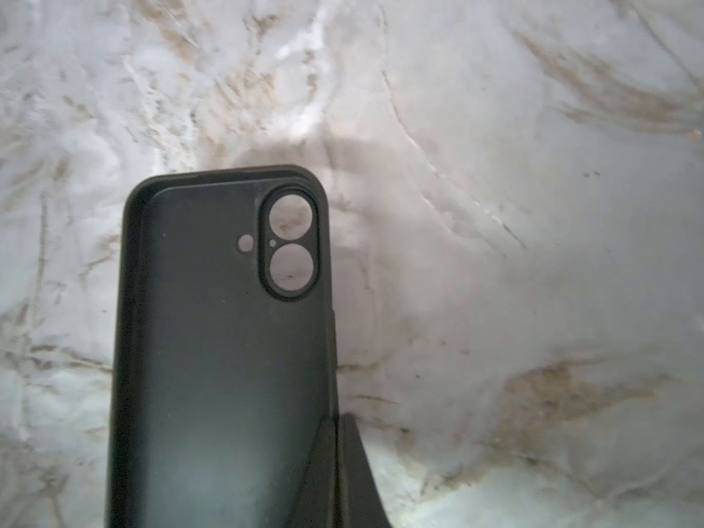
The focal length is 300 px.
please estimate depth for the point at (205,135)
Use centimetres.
roughly 15.3 centimetres
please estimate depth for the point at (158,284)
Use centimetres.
roughly 10.4 centimetres
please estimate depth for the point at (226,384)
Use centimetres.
roughly 9.9 centimetres
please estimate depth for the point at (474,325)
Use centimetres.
roughly 12.4 centimetres
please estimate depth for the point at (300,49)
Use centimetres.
roughly 15.2 centimetres
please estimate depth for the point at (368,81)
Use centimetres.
roughly 14.5 centimetres
